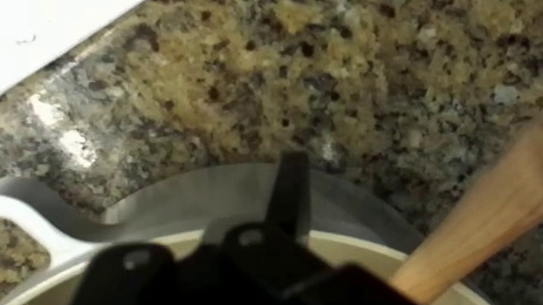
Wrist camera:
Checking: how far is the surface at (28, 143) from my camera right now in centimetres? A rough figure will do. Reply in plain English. Looking through the camera, the surface at (28, 143) is about 31 centimeters away.
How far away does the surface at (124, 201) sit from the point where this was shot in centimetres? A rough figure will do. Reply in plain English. The distance from the camera to the surface at (124, 201) comes out to 31 centimeters.
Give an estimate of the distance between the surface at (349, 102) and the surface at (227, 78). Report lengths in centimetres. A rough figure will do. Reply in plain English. distance from the surface at (349, 102) to the surface at (227, 78) is roughly 6 centimeters
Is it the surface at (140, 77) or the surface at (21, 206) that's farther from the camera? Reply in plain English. Checking the surface at (140, 77) against the surface at (21, 206), the farther from the camera turns out to be the surface at (140, 77).
